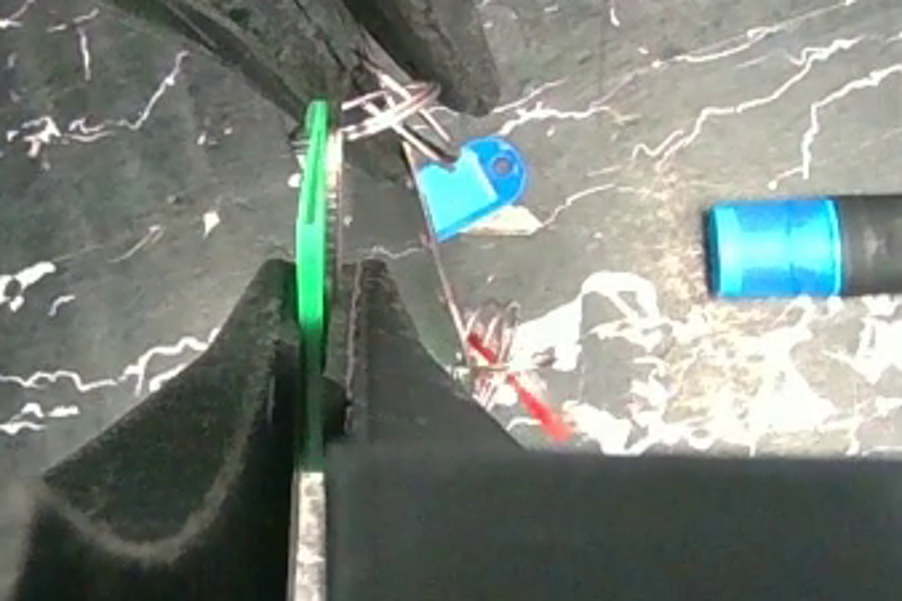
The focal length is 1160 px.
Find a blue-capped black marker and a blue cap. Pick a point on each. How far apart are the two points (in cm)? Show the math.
Blue-capped black marker: at (857, 244), depth ≈ 30.8 cm
Blue cap: at (769, 241), depth ≈ 31.1 cm
Offset in the image plane ≈ 2.2 cm
Depth offset = 31.1 − 30.8 = 0.3 cm
Total distance = √(offset in the image plane² + depth offset²) = √(2.2² + 0.3²) = 2.2 cm
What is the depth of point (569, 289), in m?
0.333
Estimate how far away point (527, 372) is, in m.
0.331
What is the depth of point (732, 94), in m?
0.333
